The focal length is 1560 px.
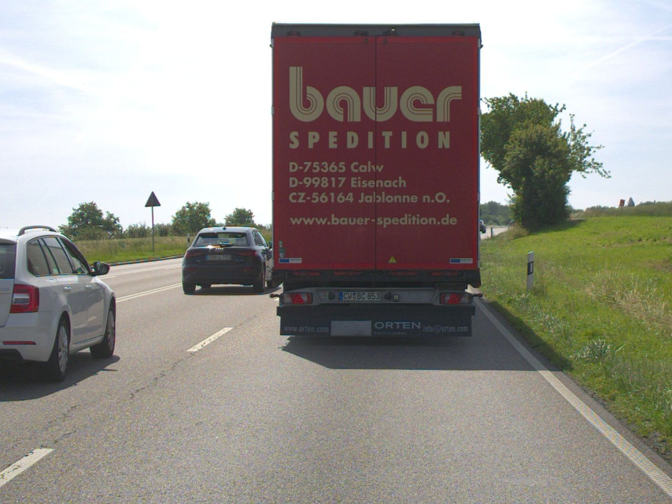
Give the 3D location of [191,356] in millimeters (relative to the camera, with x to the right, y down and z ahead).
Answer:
(-1622, 1169, 17599)

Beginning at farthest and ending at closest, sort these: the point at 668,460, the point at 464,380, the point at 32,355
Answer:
the point at 464,380 → the point at 32,355 → the point at 668,460

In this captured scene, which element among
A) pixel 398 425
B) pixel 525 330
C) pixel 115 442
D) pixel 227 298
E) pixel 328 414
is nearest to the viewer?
pixel 115 442

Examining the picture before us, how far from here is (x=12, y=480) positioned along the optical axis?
30.3 ft

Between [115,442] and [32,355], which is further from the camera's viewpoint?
[32,355]

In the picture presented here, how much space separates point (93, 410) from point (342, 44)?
23.9 ft

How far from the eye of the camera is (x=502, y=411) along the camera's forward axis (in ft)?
41.3

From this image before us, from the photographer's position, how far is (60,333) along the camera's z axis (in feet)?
46.4

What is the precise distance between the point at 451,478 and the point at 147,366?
7.55 m

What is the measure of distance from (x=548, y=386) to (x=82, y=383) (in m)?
4.39

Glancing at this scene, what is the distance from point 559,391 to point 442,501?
19.4 feet

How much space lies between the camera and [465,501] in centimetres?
846

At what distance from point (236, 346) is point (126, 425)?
7363mm

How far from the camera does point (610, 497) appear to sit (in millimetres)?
8735

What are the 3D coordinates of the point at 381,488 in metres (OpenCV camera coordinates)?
(0.26, 1.34, 8.93)

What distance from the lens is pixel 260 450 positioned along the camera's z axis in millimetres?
10512

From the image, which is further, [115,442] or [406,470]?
[115,442]

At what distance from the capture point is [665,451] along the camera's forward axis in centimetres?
1042

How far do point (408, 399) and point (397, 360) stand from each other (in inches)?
150

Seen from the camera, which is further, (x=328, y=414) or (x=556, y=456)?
(x=328, y=414)

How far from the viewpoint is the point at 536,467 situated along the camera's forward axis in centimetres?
972

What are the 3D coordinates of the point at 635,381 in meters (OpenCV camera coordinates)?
(2.64, 1.14, 13.69)

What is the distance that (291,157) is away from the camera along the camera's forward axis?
60.5ft
